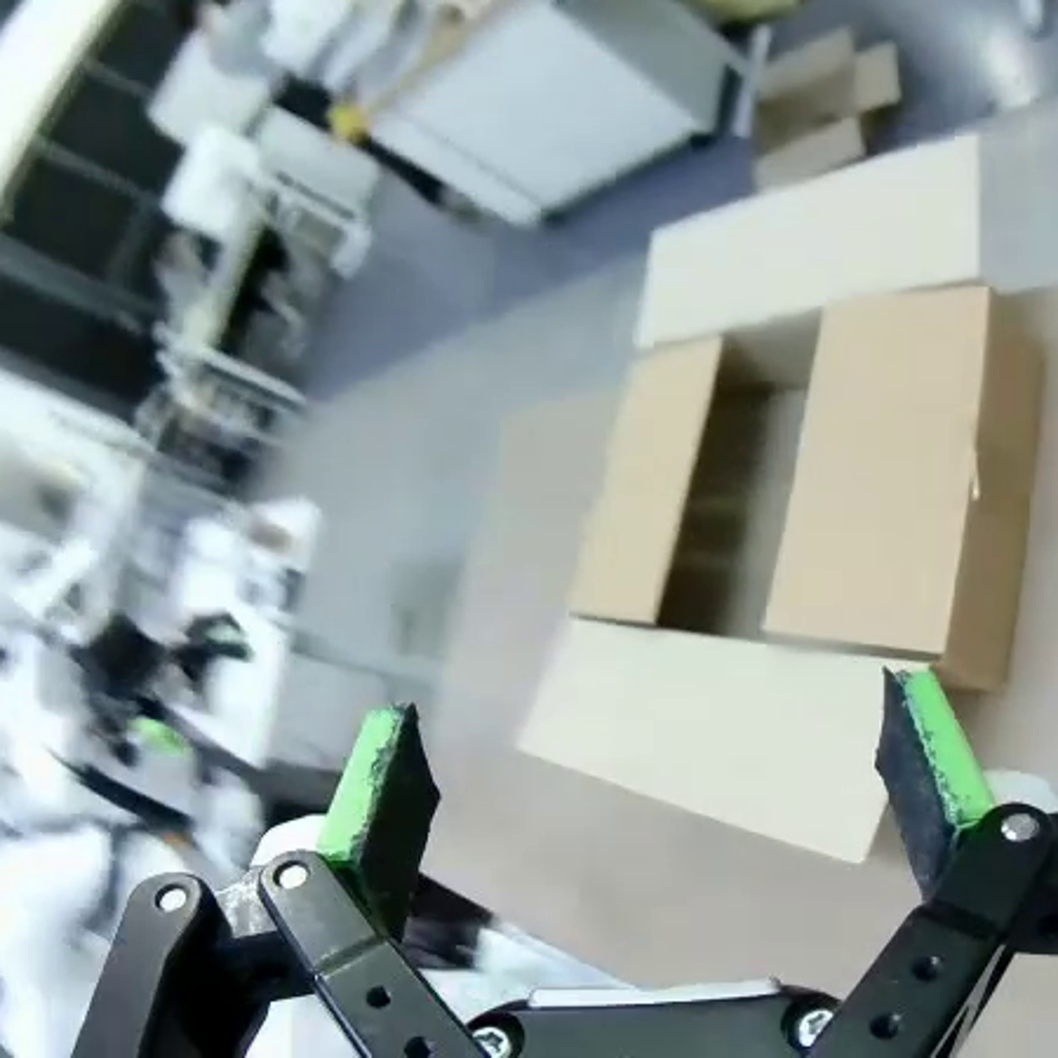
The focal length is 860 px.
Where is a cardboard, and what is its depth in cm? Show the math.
Pixel: (744, 734)
Opposite edges: (690, 810), (743, 642)
Span in the image = sqrt((743 - 690)**2 + (810 - 642)**2) = 176 px
Actual span ~ 12.2 cm
Depth = focal length * actual span / span in the image = 860 * 12.2 / 176 = 59.6 cm
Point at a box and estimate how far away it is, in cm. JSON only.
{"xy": [821, 471], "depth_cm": 56.1}
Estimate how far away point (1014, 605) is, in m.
0.536
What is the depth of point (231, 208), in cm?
441.6
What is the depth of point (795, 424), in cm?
74.2
